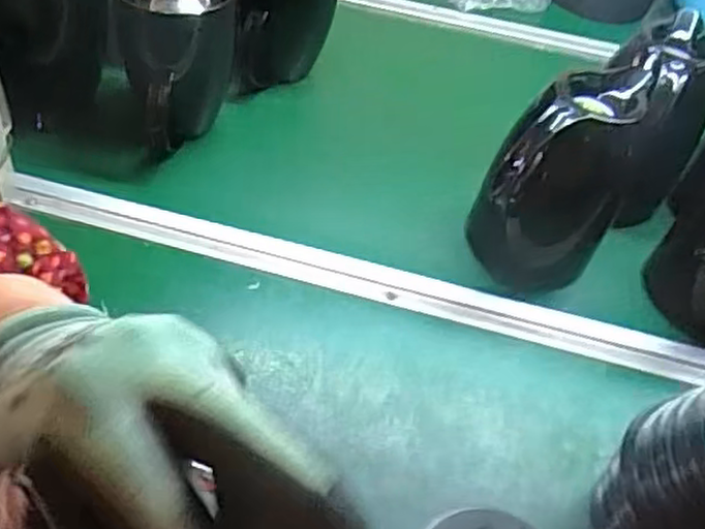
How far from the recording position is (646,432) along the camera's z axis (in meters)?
0.57

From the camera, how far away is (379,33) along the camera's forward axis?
3.412ft

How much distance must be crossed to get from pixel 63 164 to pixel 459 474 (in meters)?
0.54

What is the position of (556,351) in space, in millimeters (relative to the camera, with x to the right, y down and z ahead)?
(190, 81, 720)

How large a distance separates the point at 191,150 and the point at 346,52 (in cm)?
29.2

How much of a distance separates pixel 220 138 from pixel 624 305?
1.585 feet

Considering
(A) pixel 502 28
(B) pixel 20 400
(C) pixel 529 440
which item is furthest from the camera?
(A) pixel 502 28

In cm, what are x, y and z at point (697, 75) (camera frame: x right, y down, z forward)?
(33.6, -18.8, 74.3)

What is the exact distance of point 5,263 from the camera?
1.001 ft

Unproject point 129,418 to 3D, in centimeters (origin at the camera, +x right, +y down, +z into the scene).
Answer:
(-6.7, 4.6, 21.5)

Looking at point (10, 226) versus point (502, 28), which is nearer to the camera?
point (10, 226)

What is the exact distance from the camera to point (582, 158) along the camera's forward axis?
0.74m

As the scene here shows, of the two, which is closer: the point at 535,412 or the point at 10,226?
the point at 10,226

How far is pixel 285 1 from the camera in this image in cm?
82.8

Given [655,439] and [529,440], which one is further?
[529,440]

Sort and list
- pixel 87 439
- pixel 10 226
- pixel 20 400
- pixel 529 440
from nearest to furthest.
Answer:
1. pixel 87 439
2. pixel 20 400
3. pixel 10 226
4. pixel 529 440

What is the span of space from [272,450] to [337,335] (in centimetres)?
46.2

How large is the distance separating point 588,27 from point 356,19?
1.251ft

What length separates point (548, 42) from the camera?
103.7cm

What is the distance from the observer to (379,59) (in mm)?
1007

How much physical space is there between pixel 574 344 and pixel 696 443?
21.0 centimetres

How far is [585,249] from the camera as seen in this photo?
77.0cm

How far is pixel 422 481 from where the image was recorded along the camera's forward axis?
1.979ft
